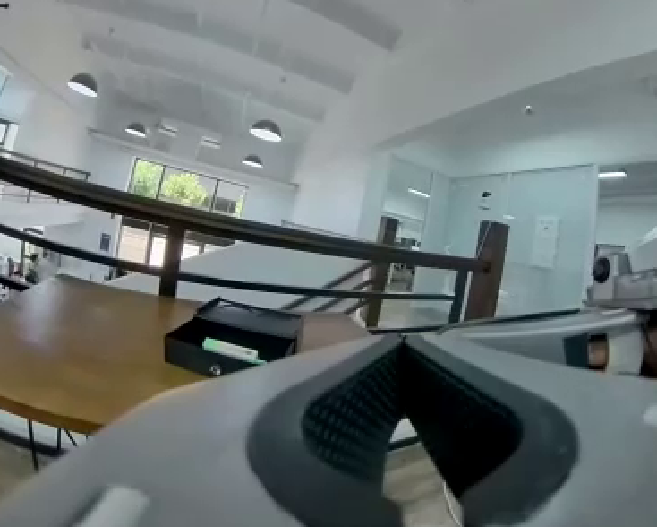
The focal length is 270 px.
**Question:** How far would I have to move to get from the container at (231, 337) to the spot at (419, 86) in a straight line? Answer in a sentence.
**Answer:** It comes to 2.71 m.

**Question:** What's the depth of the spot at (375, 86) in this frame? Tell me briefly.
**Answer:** Roughly 3.14 m from the viewpoint.

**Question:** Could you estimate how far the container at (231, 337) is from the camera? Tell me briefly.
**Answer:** 0.64 m, roughly.

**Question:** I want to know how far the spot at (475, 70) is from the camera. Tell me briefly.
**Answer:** About 1.53 m.

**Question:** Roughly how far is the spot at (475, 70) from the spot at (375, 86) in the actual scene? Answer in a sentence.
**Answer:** I get 1.92 m.

